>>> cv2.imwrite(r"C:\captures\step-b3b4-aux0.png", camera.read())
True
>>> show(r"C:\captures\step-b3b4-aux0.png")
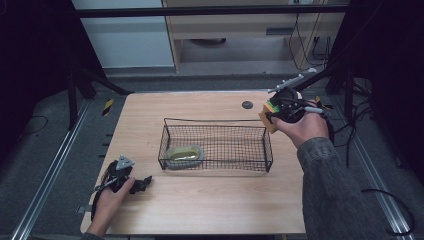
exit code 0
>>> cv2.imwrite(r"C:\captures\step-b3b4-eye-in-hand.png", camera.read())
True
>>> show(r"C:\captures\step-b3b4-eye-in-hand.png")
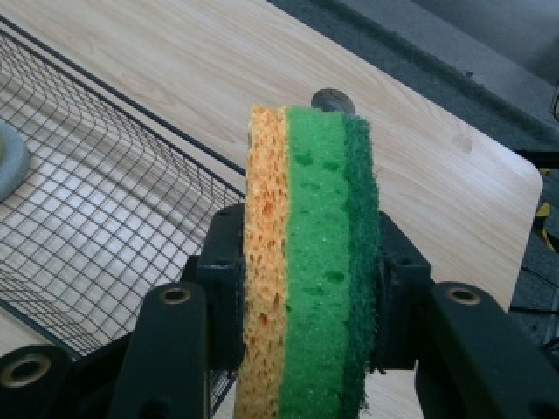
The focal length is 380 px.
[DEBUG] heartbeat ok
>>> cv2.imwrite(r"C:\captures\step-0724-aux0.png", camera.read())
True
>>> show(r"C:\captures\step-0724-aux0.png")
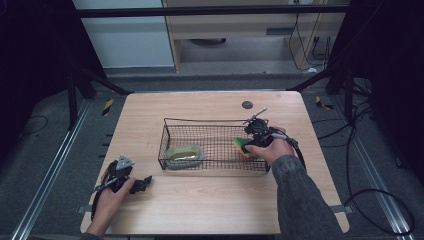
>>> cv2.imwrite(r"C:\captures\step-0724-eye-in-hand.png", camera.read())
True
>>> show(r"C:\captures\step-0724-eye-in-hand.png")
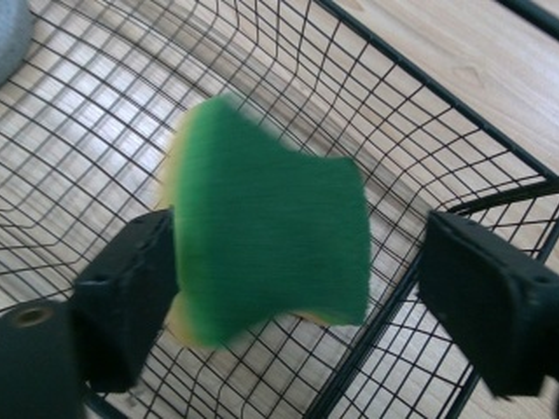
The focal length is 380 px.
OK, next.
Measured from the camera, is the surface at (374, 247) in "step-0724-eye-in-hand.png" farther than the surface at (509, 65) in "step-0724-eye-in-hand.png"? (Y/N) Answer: N
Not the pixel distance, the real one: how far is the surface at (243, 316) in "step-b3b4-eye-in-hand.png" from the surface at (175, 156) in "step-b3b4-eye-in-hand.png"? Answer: 11.8in
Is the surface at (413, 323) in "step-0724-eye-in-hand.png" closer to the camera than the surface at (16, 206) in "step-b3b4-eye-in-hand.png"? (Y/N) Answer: Y
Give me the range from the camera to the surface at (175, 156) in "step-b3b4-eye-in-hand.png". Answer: 13.8in
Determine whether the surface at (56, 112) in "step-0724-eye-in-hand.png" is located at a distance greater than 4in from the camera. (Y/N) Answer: Y
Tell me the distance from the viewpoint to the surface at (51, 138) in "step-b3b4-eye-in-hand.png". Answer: 13.0in
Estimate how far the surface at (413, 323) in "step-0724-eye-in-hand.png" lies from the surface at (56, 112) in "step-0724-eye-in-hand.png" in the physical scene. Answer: 8.3in
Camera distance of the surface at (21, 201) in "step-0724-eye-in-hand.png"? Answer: 7.0in
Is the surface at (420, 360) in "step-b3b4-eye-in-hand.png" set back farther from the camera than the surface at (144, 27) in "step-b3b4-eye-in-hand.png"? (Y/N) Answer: N
